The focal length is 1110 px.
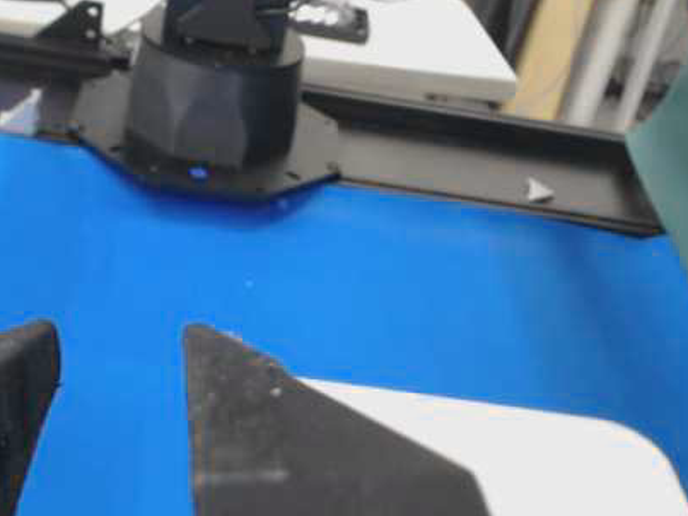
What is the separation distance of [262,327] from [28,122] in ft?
0.899

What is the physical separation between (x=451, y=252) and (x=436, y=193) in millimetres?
78

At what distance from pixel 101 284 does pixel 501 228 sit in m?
0.298

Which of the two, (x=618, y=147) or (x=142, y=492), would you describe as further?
(x=618, y=147)

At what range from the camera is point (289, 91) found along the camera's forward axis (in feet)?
2.506

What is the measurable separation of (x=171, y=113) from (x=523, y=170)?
29.5cm

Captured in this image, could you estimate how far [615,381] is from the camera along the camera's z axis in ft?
2.172

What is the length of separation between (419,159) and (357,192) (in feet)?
0.276

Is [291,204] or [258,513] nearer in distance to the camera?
[258,513]

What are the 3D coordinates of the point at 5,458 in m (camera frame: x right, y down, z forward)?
(-0.038, 0.022, 0.121)

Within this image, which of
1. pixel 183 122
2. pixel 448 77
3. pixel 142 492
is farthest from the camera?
pixel 448 77

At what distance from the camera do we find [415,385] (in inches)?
24.46

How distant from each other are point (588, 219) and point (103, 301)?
37.4 centimetres

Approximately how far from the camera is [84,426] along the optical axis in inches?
21.25

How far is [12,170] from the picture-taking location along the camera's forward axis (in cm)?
73.5

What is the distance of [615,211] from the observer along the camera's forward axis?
0.848 metres

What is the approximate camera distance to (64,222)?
0.692m

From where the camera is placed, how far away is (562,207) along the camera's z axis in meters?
0.837

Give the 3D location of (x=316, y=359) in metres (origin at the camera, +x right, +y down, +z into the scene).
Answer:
(-0.015, 0.057, 0.624)

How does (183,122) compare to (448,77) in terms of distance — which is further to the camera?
(448,77)

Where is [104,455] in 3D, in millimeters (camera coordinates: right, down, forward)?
(-115, 95, 526)

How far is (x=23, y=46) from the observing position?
890 millimetres

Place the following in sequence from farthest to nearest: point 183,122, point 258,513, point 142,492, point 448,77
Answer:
point 448,77, point 183,122, point 142,492, point 258,513
